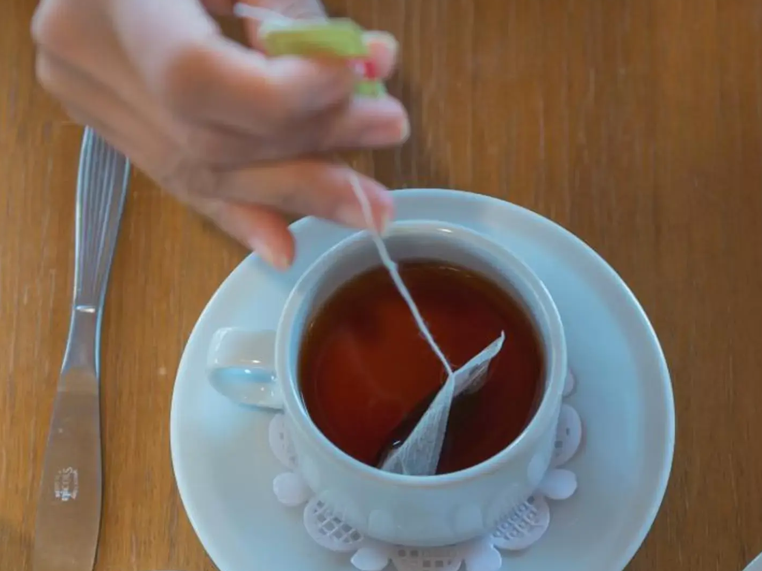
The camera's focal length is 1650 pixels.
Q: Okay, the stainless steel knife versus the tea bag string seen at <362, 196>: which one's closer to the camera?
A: the tea bag string
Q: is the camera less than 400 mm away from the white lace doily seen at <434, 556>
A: no
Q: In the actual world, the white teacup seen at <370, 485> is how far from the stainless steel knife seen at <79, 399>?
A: 130 mm
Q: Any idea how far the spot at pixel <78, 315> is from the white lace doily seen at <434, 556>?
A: 150 mm
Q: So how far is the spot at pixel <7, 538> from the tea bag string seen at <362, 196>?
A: 173 mm
